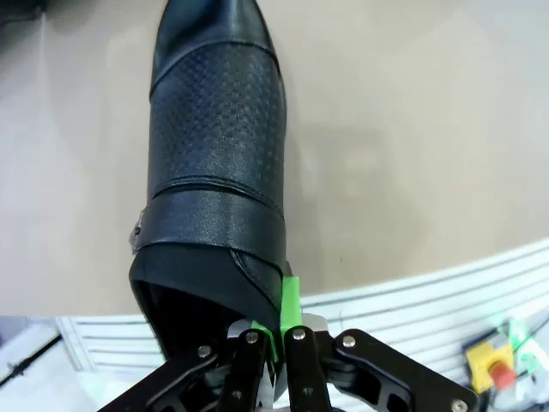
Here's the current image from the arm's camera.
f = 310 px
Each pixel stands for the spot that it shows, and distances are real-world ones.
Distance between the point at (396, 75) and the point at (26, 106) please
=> Roughly 0.393 m.
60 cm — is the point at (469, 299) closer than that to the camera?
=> Yep.
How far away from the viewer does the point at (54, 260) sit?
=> Roughly 0.294 m.
